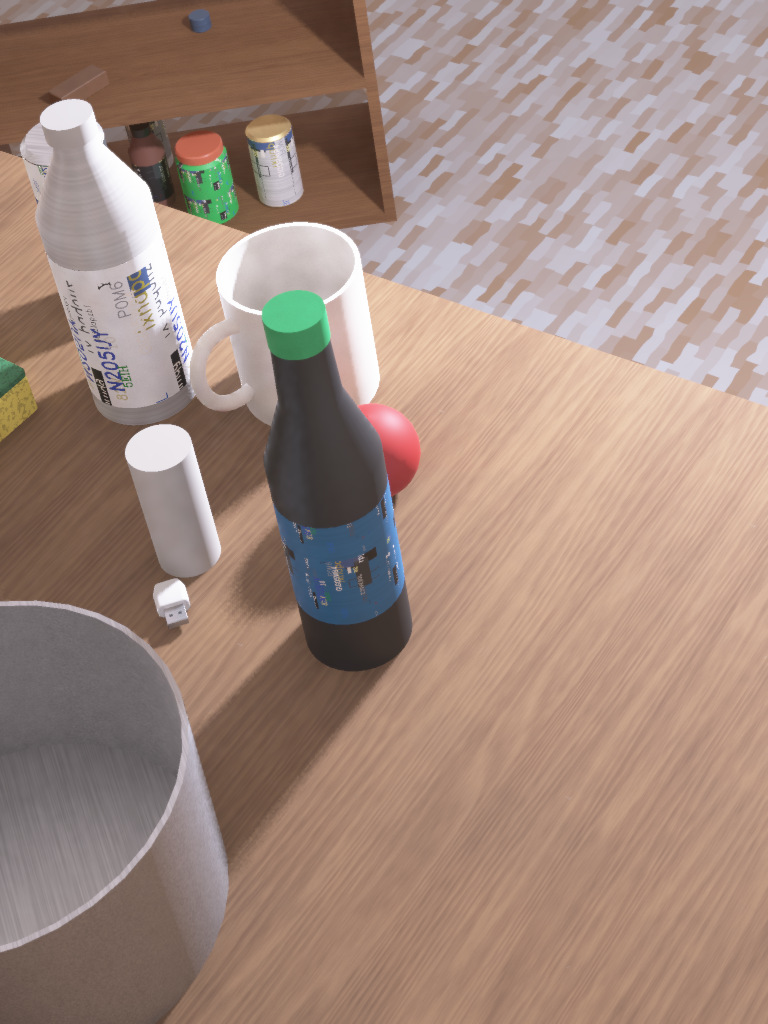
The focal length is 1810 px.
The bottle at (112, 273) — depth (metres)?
1.052 metres.
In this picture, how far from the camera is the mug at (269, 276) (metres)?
1.129 metres.
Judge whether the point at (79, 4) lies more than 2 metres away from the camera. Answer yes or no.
Yes.
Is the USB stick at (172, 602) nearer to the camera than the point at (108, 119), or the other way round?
The USB stick at (172, 602).
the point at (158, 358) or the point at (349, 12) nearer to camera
The point at (158, 358).
